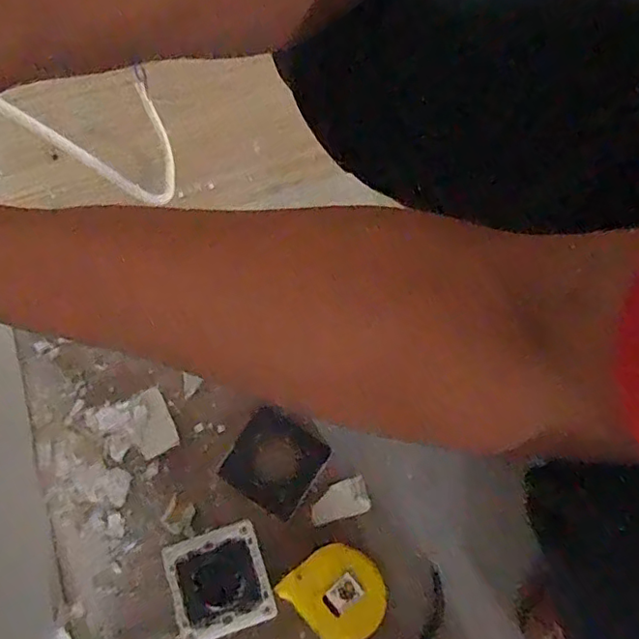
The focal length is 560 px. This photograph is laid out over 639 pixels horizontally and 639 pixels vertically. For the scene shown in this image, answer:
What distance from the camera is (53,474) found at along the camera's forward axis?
51.6 centimetres

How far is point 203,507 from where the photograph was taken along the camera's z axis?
523 millimetres

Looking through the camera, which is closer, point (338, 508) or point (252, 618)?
point (252, 618)

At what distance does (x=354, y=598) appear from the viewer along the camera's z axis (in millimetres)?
470

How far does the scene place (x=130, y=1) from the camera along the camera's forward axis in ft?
0.797

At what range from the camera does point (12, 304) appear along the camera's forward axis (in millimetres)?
201

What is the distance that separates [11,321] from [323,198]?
0.533 metres

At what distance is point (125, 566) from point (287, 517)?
6.14 inches

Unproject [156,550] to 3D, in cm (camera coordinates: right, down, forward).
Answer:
(-15.2, 21.5, 50.6)

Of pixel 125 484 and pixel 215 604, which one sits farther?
pixel 125 484

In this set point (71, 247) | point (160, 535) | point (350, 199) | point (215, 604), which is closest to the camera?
point (71, 247)

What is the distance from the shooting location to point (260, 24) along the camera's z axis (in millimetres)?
276

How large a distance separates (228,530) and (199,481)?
63 mm

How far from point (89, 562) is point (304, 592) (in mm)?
200

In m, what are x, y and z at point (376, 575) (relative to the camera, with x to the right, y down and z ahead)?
(0.048, 0.220, 0.483)

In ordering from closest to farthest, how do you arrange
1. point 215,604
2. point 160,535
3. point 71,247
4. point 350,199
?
1. point 71,247
2. point 215,604
3. point 160,535
4. point 350,199

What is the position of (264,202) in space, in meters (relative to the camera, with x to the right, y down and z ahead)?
(-0.070, -0.145, 0.699)

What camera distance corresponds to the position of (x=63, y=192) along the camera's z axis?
2.155ft

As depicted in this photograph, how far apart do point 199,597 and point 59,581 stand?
136 mm

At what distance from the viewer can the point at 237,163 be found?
702mm

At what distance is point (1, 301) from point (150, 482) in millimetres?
372

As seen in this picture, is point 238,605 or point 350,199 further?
point 350,199

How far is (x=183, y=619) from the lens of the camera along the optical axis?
45.7cm
